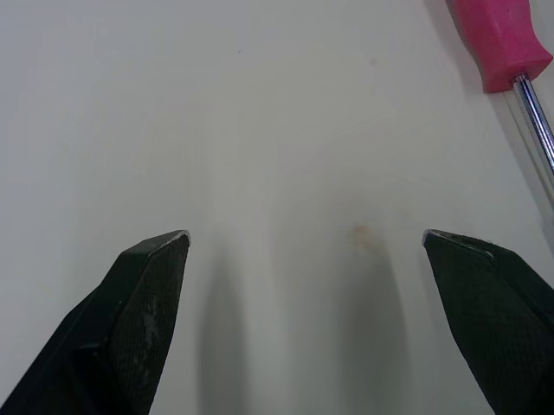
Q1. closer one? the spot at (x=421, y=13) / the spot at (x=534, y=78)
A1. The closer one is the spot at (x=534, y=78).

Q2. closer one? the spot at (x=470, y=299) / the spot at (x=415, y=402)
A2. The closer one is the spot at (x=470, y=299).

Q3. what is distance of the spot at (x=305, y=347) to the camera
A3. Approximately 11.7 cm.

Q4. What's the distance to the spot at (x=286, y=343) from the camera position?
A4. That's 11.7 cm.

Q5. Checking: how far is the spot at (x=286, y=343) from the spot at (x=534, y=78)?
A5. 13.5 cm or so.

Q6. From the camera, how far is the spot at (x=370, y=245)?
A6. I'd estimate 12.3 cm.

Q7. How far do you reckon the spot at (x=421, y=13) is from the spot at (x=370, y=245)?
A7. It comes to 10.9 cm.

